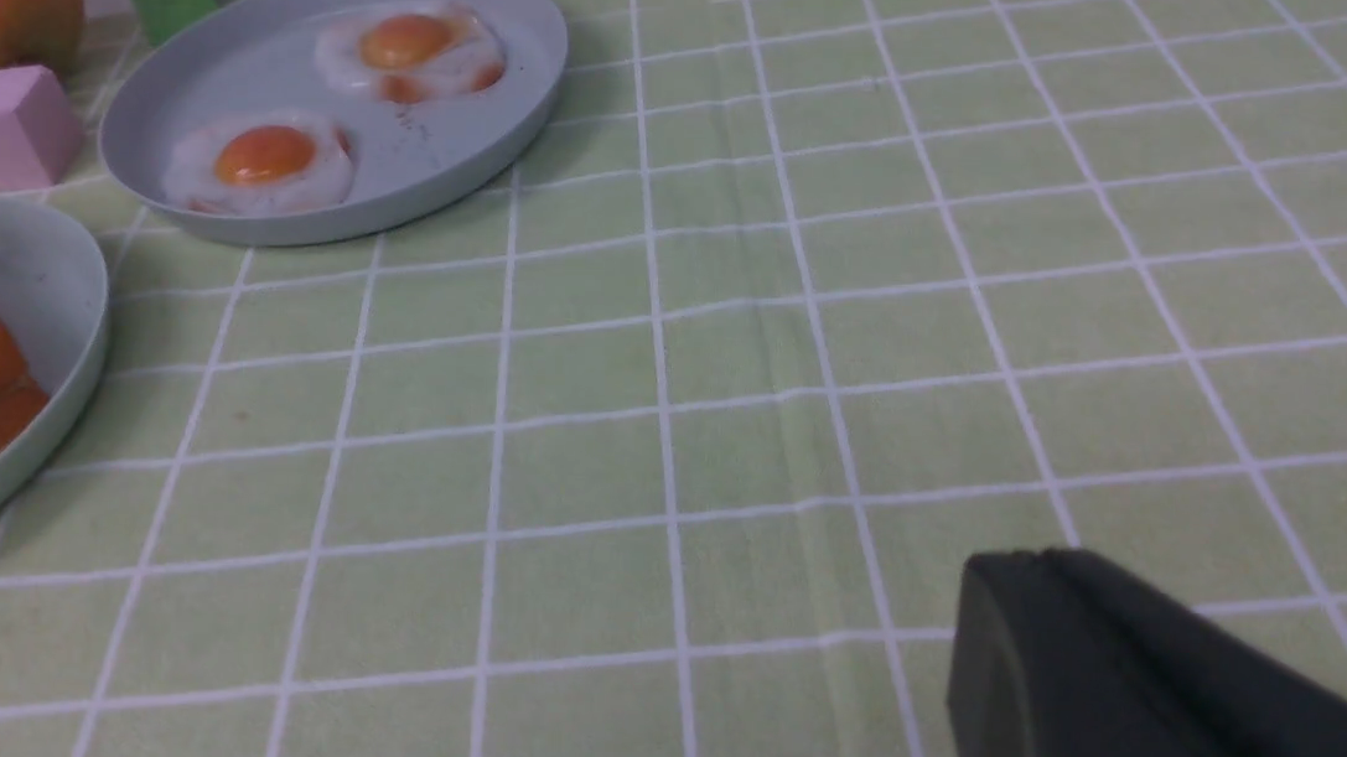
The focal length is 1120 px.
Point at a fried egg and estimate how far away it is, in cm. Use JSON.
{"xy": [408, 52], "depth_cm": 46.9}
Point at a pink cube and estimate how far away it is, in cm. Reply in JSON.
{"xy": [11, 124], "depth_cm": 43.7}
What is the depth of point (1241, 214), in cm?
33.3
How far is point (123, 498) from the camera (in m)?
0.327
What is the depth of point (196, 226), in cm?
40.1
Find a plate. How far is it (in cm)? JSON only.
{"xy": [232, 68], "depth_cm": 49.3}
